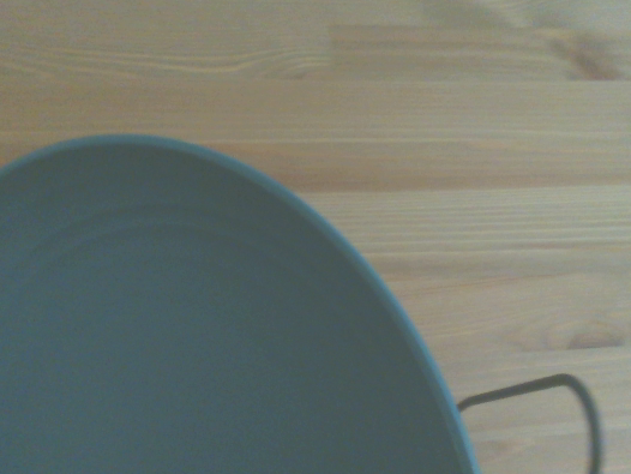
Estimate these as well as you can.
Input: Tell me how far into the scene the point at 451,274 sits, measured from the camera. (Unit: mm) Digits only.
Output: 412
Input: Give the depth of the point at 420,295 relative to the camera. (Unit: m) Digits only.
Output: 0.403
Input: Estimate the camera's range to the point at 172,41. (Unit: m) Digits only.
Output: 0.456
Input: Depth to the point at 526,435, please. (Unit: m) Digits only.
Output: 0.377
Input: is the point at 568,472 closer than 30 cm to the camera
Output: nope
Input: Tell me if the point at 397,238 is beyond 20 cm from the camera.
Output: yep
